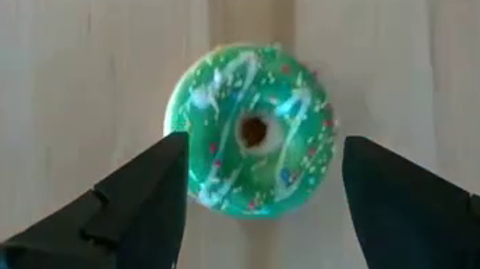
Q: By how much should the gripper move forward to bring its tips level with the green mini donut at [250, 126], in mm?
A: 15 mm
